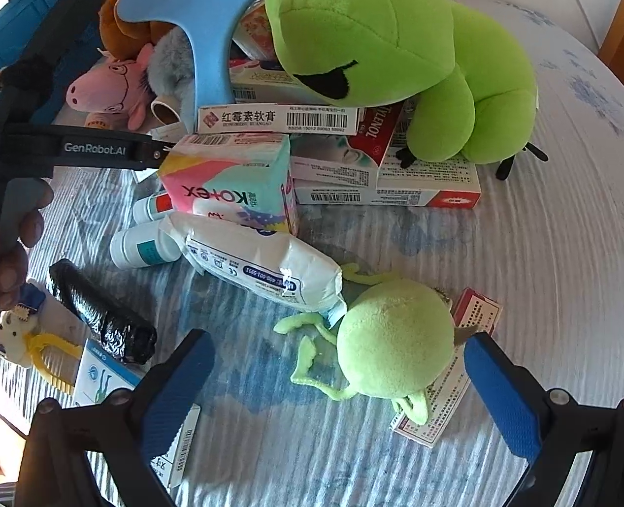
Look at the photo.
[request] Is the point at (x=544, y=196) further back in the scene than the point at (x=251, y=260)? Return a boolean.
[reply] true
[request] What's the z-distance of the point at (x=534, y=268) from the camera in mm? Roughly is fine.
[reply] 182
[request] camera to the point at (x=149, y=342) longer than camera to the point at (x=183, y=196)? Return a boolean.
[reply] true
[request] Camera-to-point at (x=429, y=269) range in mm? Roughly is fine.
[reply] 197
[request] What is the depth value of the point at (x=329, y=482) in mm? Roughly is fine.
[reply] 155
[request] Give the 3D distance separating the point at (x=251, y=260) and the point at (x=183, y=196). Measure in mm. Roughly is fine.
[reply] 58
